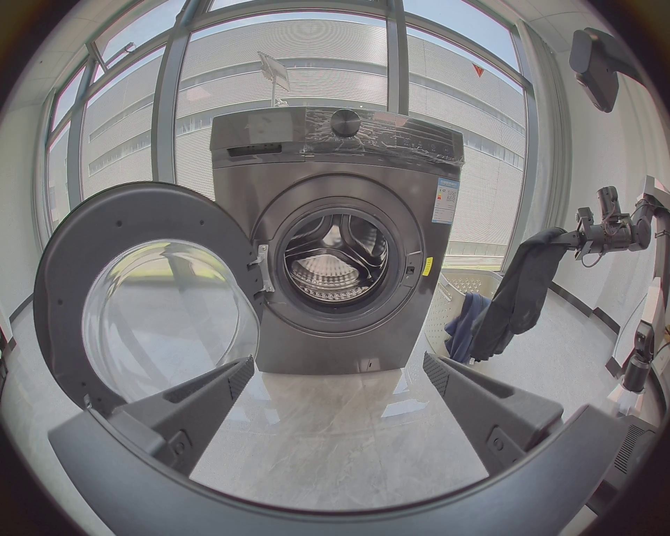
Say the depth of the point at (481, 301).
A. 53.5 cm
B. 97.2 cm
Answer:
A
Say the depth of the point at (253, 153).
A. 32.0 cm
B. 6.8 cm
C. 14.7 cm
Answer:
A
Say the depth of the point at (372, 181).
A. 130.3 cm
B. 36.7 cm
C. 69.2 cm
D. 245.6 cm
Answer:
B
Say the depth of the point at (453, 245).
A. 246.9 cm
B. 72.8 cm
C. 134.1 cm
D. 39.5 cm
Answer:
C
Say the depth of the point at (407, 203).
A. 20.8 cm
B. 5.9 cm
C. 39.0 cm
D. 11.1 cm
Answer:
C
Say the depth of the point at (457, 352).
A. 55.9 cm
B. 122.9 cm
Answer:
A
